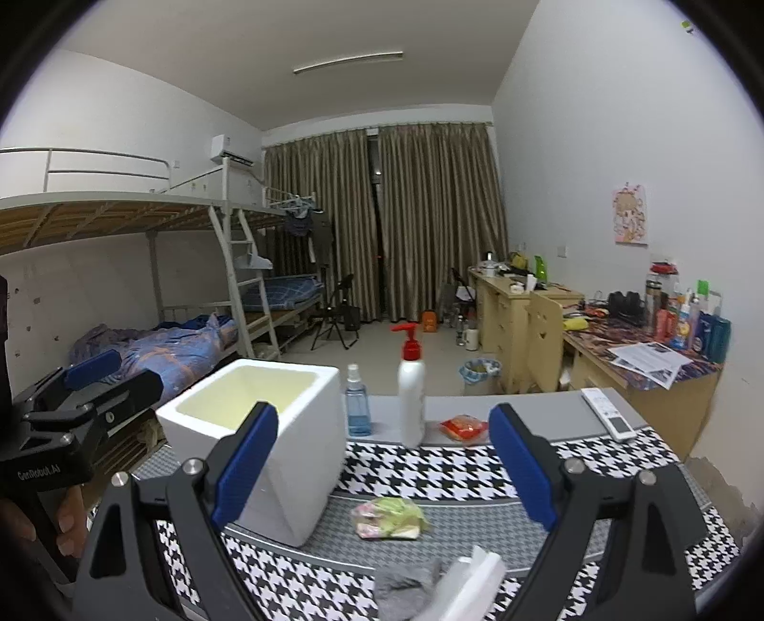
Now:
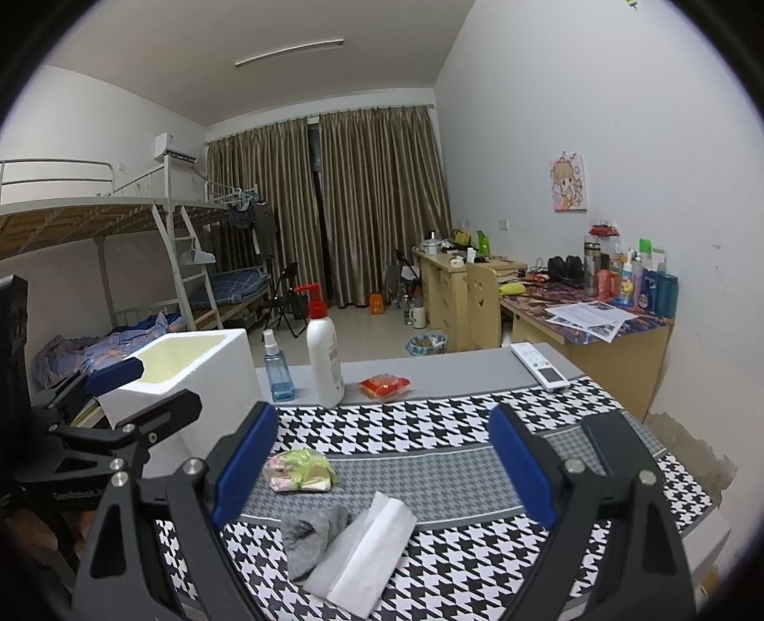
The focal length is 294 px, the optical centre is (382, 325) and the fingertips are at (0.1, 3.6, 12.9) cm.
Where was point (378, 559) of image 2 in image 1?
[474, 608]
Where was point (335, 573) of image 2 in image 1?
out of view
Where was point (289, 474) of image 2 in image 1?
[379, 521]
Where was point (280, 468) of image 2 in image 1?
[370, 516]
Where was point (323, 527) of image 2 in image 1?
[429, 583]
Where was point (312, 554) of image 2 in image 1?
[409, 605]
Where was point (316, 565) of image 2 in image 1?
[414, 616]
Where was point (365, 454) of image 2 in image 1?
[451, 501]
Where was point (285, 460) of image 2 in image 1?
[376, 508]
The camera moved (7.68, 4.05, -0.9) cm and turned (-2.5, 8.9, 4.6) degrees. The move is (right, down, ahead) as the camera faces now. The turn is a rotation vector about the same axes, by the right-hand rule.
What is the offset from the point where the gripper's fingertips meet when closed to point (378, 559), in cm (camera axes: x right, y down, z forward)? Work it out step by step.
Same point in image 1: (474, 608)
Lens distortion: too large to triangulate
Estimated depth ≈ 18.5 cm
Right of the camera ≈ -0.3 cm
Down from the camera ≈ 19.3 cm
From the fingertips = (right, down, depth) − fingertips = (-0.3, 19.3, 18.5) − (0.1, 3.6, 12.9) = (-0.4, 15.7, 5.6) cm
Between the fingers? no
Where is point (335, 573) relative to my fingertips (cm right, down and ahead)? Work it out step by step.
Same point in image 1: out of view, so can't triangulate
Estimated depth ≈ 17.3 cm
Right of the camera ≈ -3.8 cm
Down from the camera ≈ 20.3 cm
From the fingertips = (right, down, depth) − fingertips = (-3.8, 20.3, 17.3) − (0.1, 3.6, 12.9) = (-3.9, 16.7, 4.4) cm
Between the fingers? no
